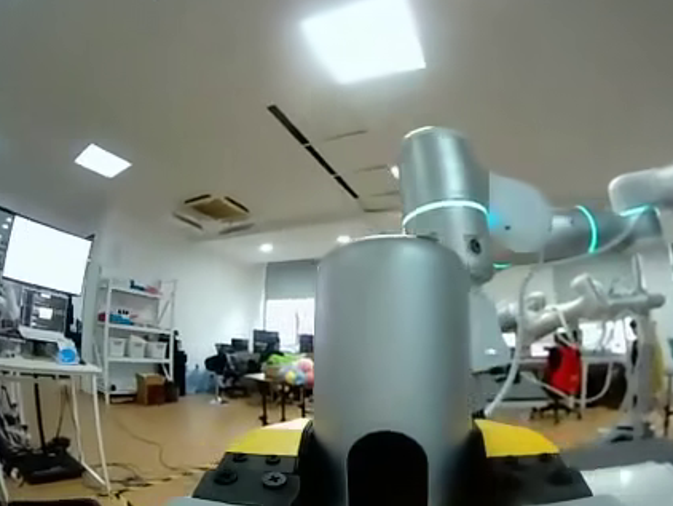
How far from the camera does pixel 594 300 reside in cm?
111.4

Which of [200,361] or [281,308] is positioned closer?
[200,361]

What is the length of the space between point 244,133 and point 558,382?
4106 mm

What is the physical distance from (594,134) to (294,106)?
8.043 feet

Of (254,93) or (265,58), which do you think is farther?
(254,93)

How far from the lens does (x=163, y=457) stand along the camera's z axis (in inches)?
79.43

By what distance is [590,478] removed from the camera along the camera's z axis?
0.314 meters

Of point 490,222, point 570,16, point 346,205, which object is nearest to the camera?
point 490,222

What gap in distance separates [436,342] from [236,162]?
11.112 ft

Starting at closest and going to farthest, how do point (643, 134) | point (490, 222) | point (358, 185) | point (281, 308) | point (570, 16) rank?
point (490, 222), point (570, 16), point (643, 134), point (358, 185), point (281, 308)

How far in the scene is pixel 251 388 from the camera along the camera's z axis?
4.952 m

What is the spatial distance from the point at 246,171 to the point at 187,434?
2652 mm

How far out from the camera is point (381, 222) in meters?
4.408

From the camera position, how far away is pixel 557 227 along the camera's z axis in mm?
433

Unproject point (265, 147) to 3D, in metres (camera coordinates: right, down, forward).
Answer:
(-0.668, -0.953, 2.934)

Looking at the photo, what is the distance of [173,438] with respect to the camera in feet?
8.185

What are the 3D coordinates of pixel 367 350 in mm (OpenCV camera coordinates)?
(7, 24, 82)

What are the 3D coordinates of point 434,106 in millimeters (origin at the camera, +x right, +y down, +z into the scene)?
(681, -1103, 2261)

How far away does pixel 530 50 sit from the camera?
155.0cm

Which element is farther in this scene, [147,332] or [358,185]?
[147,332]

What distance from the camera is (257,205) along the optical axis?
4140 mm

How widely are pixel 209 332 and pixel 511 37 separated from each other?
541.1 centimetres

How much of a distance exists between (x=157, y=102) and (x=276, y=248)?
134.63 inches
